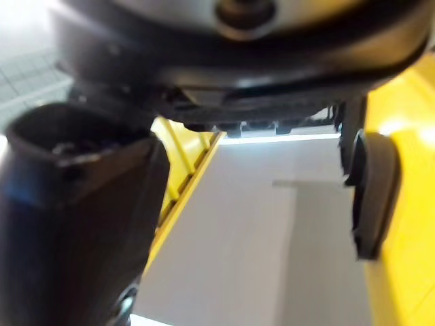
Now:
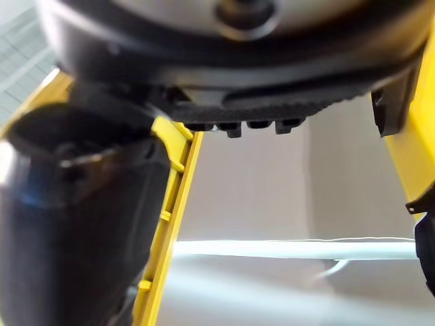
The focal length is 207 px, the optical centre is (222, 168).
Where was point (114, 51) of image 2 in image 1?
on the gripper
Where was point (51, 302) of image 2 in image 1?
on the gripper
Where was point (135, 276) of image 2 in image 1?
on the gripper
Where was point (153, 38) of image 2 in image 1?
on the gripper
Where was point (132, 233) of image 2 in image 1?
on the gripper
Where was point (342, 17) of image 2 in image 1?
on the gripper
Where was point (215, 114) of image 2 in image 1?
on the gripper
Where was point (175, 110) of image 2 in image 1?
on the gripper
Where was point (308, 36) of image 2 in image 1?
on the gripper
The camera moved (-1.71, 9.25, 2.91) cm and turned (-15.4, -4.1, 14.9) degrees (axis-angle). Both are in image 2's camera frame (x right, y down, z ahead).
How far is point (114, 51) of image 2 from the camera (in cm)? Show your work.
Same point in image 1: it moves with the camera, so can't triangulate
Depth by eye ≈ 4.6 cm
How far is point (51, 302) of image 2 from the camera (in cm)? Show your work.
Same point in image 1: it moves with the camera, so can't triangulate
Depth by eye ≈ 4.3 cm
